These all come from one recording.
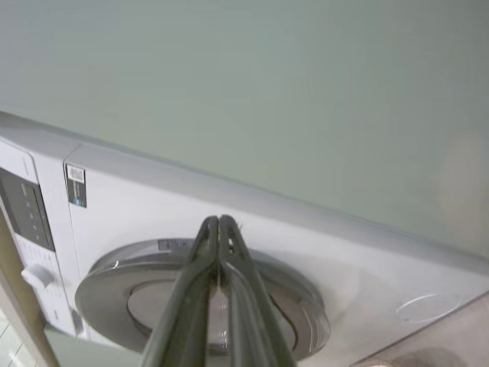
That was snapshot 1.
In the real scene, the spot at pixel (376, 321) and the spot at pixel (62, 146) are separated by 653 millimeters, point to point.
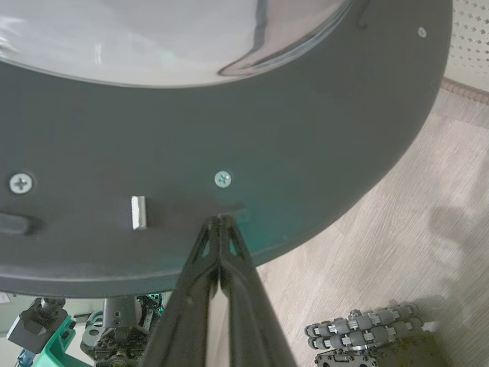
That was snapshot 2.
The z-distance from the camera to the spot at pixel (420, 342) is 449 millimeters.
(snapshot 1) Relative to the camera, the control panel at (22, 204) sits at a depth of 353 millimeters.
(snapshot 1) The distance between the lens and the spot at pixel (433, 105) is 294 millimeters.
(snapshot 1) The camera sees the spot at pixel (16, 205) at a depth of 356 millimeters.
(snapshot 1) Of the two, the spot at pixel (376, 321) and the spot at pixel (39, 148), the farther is the spot at pixel (376, 321).
